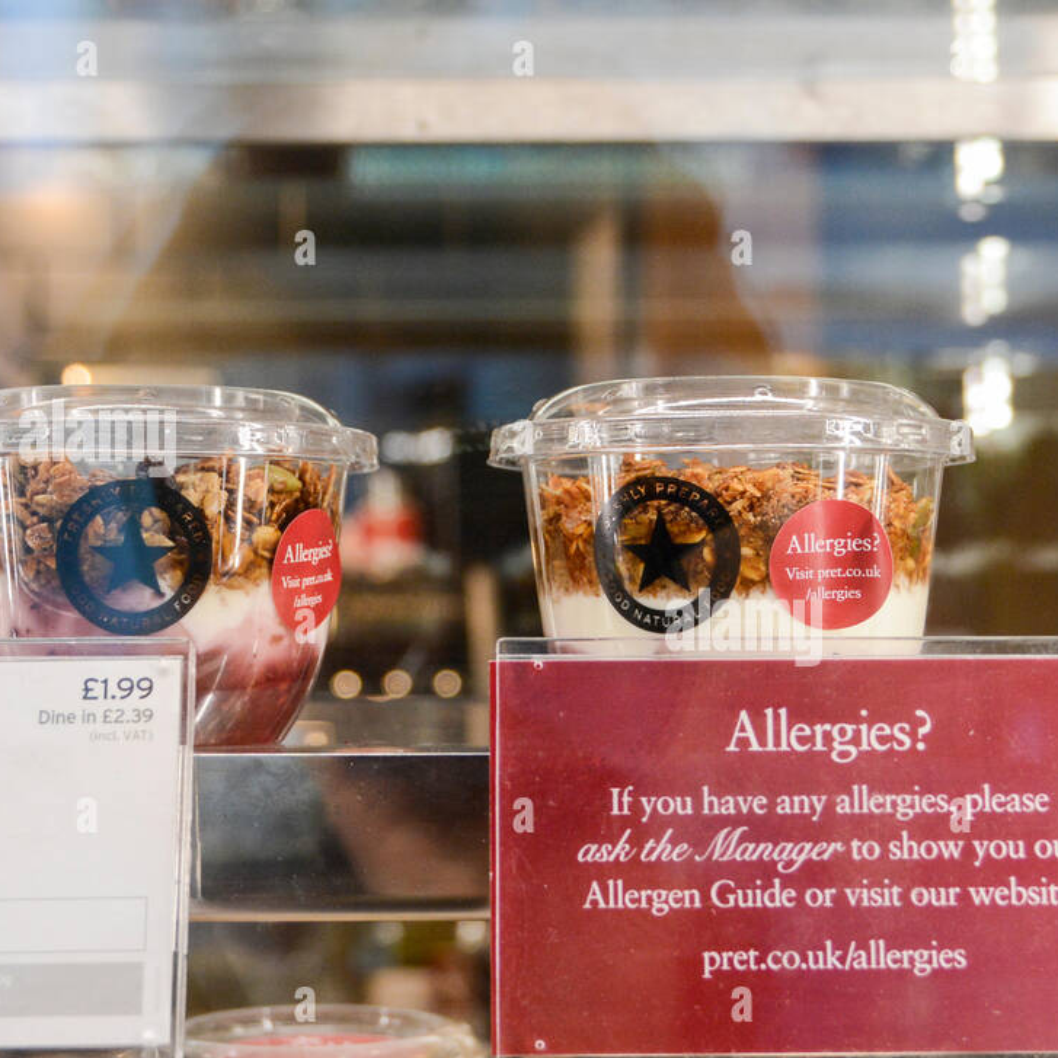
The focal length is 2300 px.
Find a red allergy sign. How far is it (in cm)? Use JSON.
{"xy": [833, 860], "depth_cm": 43.1}
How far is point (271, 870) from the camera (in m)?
0.449
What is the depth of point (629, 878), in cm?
43.0
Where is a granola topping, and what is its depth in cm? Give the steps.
Position in the image: (694, 540)
Opposite edges: (543, 536), (930, 514)
Span in pixels = √((930 − 543)² + (536 − 514)²) = 388 px
Actual span ≈ 8.3 cm
Distance from the camera = focal length × actual span ÷ span in pixels = 2300 × 8.3 ÷ 388 = 49.2 cm
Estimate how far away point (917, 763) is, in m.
0.434
